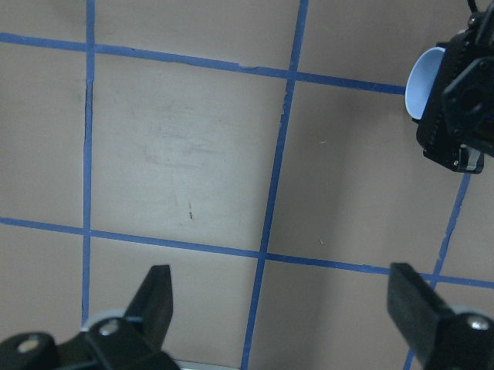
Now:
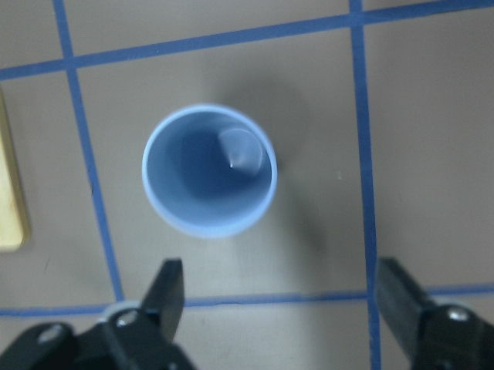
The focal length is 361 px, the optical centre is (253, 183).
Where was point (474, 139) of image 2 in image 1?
out of view
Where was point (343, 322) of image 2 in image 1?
[266, 91]
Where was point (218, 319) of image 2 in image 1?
[171, 70]
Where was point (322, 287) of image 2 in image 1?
[257, 58]
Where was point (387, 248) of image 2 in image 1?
[311, 35]
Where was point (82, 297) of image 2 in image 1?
[58, 27]
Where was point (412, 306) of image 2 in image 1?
on the gripper
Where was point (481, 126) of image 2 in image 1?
out of view
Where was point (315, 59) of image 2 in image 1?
out of view
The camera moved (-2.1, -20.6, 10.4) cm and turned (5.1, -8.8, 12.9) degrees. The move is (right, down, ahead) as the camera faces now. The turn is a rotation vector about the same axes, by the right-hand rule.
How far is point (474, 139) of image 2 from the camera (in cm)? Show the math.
Match in image 1: out of view, so can't triangulate
Depth ≈ 28.2 cm
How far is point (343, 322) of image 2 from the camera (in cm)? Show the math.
Match in image 1: (266, 91)
Lens distortion: small
With the camera's turn undone = (266, 91) rotated by (-5.1, 8.8, -12.9) degrees = (304, 117)
Parallax in y = 117 - 322 = -205 px
Pixels from centre = 117 - 183 = -66 px
Depth = (focal length * move down - pixels from centre * move ahead) / parallax = (361 * (-20.6) - (-66) * 10.4) / (-205) = (-7436.6 - (-686.4)) / (-205) = -6750.2 / (-205) = 32.9 cm
